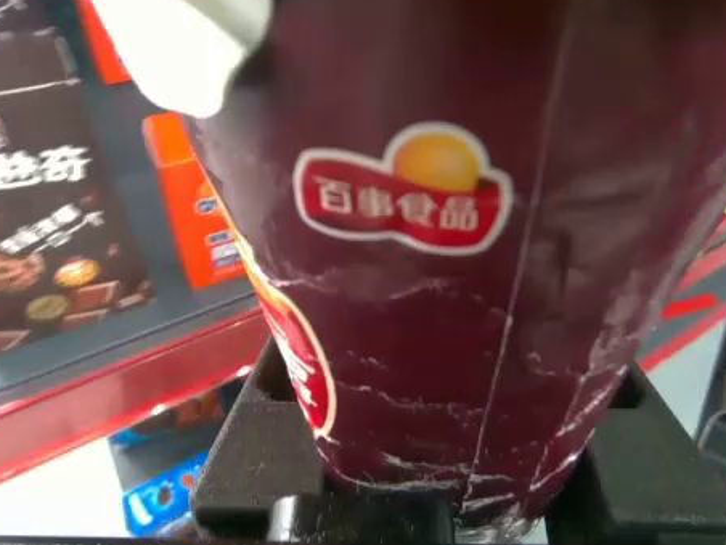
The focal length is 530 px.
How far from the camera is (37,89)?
216mm

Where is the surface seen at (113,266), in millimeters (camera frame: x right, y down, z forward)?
(-138, -4, 301)

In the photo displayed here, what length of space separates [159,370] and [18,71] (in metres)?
0.176

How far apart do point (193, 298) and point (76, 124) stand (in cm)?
13.6

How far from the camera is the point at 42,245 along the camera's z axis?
26.7cm

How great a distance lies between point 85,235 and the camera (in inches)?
10.89

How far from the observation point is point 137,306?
1.093ft

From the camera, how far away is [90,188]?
25.8 cm

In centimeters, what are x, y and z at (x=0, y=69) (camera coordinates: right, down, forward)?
(-14.6, -8.2, 22.0)

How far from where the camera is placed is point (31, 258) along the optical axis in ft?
0.883

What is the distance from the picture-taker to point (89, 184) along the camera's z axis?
0.256m

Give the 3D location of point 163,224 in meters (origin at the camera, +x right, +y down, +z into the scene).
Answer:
(-0.138, -0.033, 0.373)

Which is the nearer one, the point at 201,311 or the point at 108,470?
the point at 201,311

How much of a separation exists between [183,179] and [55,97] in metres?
0.072

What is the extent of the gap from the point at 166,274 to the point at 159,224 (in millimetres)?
44

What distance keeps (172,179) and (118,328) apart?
104 mm

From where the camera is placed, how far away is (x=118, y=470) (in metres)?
0.668

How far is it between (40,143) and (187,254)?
108 mm

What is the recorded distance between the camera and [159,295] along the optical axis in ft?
1.115
